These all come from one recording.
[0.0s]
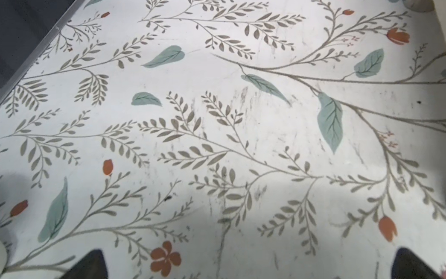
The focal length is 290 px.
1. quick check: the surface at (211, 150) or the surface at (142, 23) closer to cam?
The surface at (211, 150)
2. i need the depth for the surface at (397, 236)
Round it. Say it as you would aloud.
Thirteen centimetres
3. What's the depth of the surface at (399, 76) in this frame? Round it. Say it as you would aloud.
Seventeen centimetres
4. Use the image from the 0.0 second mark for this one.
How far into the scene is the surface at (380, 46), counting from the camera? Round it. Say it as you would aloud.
Nineteen centimetres
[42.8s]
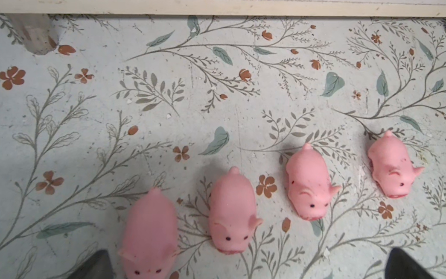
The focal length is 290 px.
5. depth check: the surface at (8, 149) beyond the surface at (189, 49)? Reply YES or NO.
NO
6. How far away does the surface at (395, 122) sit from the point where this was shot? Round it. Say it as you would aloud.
Twenty-seven centimetres
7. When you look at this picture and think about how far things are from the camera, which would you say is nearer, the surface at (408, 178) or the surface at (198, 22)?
The surface at (408, 178)
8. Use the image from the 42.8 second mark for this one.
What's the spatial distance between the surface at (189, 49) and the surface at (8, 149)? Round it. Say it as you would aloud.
Fourteen centimetres
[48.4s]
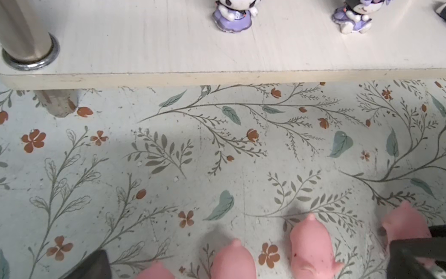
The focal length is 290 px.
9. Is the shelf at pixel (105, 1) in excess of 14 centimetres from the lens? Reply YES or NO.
YES
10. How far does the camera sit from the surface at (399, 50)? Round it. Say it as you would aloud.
Twenty-five centimetres
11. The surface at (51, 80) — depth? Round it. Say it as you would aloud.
Nineteen centimetres
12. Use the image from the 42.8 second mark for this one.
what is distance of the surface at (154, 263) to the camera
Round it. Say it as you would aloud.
Seventeen centimetres
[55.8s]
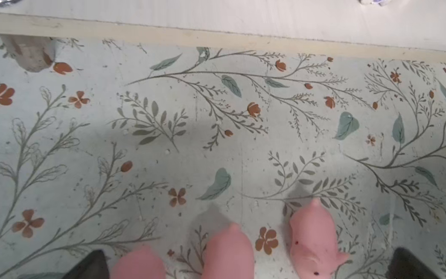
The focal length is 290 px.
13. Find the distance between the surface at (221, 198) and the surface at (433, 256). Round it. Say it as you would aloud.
Eighteen centimetres
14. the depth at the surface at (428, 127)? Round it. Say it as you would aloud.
Twenty-eight centimetres
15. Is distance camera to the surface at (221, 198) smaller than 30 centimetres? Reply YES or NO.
YES
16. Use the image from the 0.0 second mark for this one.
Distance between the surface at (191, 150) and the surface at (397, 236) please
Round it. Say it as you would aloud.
Eleven centimetres
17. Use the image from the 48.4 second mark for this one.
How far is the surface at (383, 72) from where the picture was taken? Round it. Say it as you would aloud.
Twenty-four centimetres
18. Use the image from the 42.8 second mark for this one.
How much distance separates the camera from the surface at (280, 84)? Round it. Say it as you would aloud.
Twenty-six centimetres
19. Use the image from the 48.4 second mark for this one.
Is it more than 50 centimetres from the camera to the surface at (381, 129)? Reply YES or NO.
NO
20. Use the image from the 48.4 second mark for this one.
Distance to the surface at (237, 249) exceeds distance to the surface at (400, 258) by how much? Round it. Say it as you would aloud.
Twelve centimetres
